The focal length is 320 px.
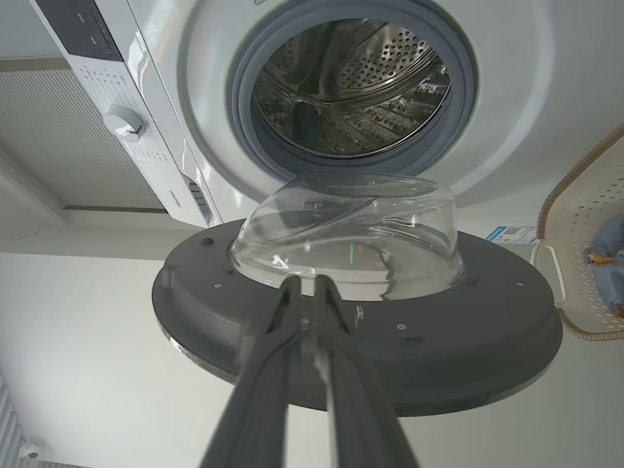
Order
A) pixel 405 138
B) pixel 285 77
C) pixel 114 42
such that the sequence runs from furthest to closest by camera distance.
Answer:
pixel 405 138 > pixel 285 77 > pixel 114 42

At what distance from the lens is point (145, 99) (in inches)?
16.16

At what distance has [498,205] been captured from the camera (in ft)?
1.931

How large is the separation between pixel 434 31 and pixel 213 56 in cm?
23.9

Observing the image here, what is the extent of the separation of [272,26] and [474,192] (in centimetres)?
41.6

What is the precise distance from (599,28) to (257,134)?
1.307 feet

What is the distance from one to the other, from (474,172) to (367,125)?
184 mm

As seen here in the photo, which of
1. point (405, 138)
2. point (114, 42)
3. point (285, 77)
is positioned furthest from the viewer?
point (405, 138)

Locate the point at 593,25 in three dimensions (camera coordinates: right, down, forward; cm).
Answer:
(27.4, -20.4, 30.9)

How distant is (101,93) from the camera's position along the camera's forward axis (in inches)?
16.20

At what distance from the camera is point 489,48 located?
343mm

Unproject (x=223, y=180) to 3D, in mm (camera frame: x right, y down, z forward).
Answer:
(-151, -91, 543)

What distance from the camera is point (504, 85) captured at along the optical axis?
38.3 centimetres

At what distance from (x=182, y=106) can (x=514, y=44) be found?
39.2 cm

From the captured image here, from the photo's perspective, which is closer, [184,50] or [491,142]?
[184,50]

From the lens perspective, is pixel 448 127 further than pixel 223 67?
Yes

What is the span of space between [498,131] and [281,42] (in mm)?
311

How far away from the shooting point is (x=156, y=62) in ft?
1.175

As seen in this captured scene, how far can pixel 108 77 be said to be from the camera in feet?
1.266

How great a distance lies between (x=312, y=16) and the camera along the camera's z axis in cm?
31.8

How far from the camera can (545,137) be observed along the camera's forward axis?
17.46 inches

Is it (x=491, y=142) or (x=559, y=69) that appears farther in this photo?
(x=491, y=142)

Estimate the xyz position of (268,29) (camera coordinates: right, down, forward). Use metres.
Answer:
(-0.046, -0.212, 0.329)
